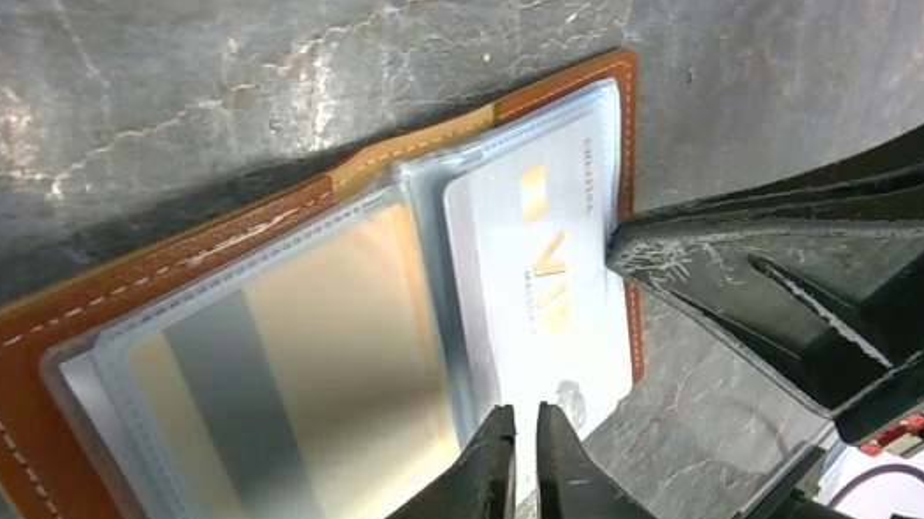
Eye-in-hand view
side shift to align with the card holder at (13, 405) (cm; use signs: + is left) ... 6.5
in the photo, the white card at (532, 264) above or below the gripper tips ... above
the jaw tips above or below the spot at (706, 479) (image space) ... above
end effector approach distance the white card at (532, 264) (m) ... 0.032
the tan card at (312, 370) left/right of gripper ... left
